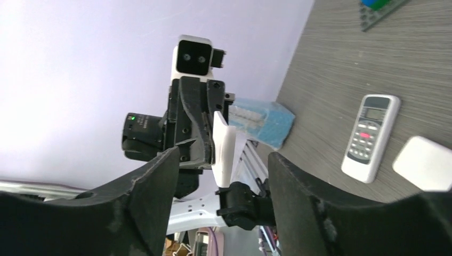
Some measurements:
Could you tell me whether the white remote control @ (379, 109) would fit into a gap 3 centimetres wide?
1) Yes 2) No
2)
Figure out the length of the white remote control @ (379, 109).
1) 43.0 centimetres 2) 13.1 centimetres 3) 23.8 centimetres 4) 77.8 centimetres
2)
